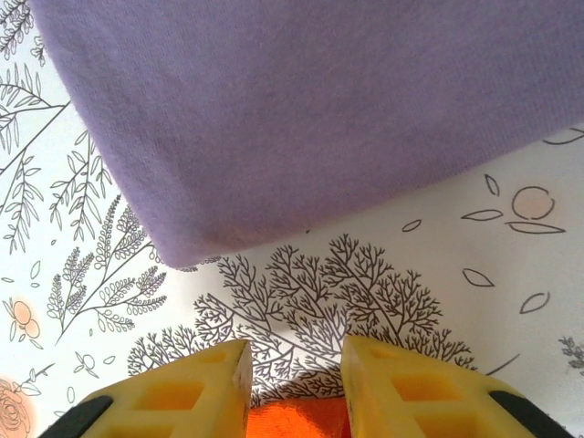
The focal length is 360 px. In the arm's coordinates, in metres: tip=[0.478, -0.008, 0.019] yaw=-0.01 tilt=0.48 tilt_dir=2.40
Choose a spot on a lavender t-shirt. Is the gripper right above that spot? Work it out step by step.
Lavender t-shirt: pixel (311, 109)
Going straight down, the gripper lands at: (304, 347)
Gap right in the image ~ 0.008 m
Gap up in the image ~ 0.060 m
Image right, in the arm's axes = (cos(yaw), sin(yaw)) = (cos(-0.01), sin(-0.01)) = (1.000, -0.010)
Image up, in the arm's axes = (-sin(yaw), cos(yaw)) = (0.010, 1.000)
Move = gap right * image right + gap up * image up = 0.008 * (1.000, -0.010) + 0.060 * (0.010, 1.000) = (0.009, 0.060) m
New position = tip + move = (0.478, -0.008) + (0.009, 0.060) = (0.487, 0.052) m
Length of the move = sqrt(0.009**2 + 0.060**2) = 0.061 m
Lined up (within 0.02 m)? 0.061 >= 0.02, so no
